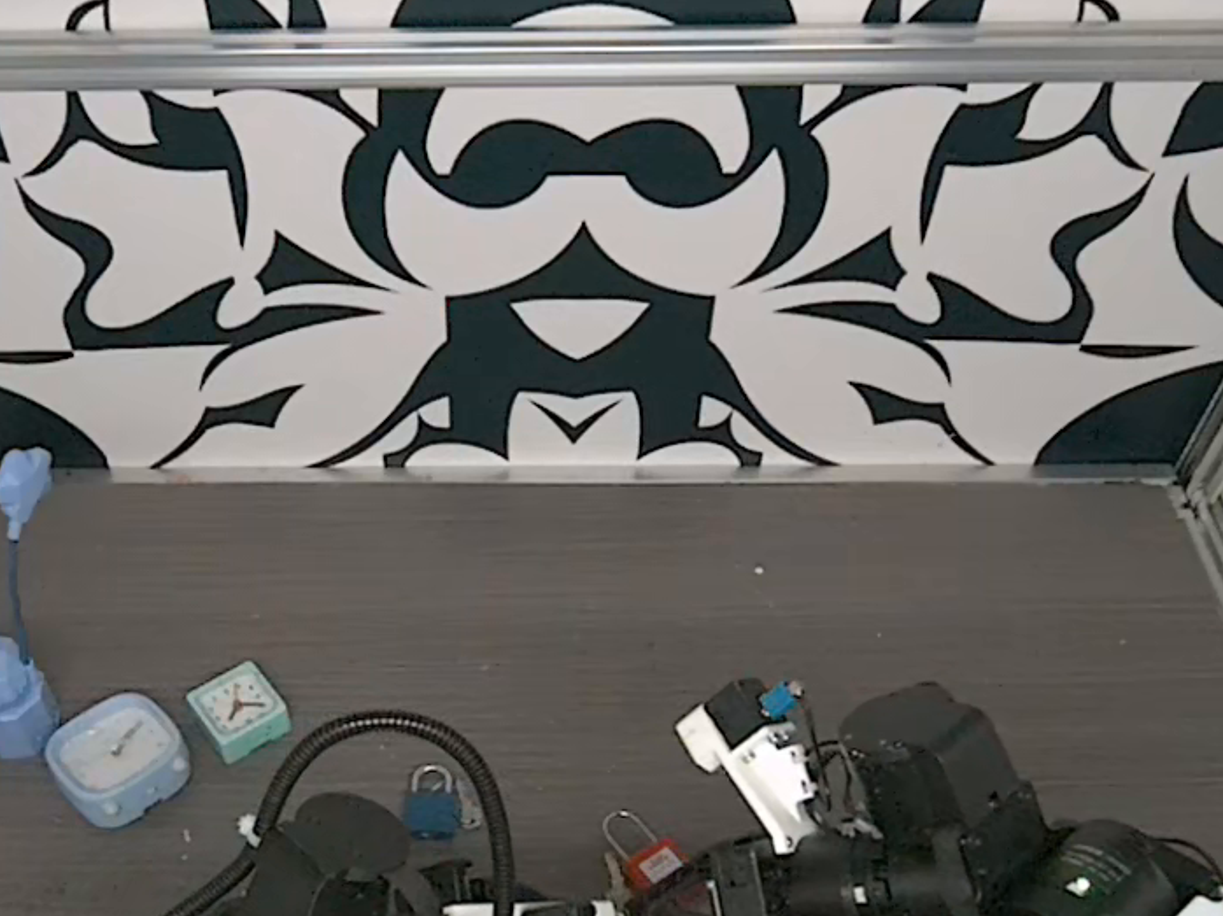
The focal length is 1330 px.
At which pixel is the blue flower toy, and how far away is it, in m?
(9, 710), 0.999 m
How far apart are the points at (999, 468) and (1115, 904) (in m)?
0.81
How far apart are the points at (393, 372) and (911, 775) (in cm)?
72.3
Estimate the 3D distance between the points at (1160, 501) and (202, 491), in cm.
90.4
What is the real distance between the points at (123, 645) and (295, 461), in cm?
25.5
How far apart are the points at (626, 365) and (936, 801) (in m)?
0.67
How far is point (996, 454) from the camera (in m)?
1.29
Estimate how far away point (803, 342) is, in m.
1.19
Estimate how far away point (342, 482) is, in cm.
126.9
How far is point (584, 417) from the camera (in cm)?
124.1
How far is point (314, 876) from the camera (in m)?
0.59
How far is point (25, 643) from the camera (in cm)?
98.8
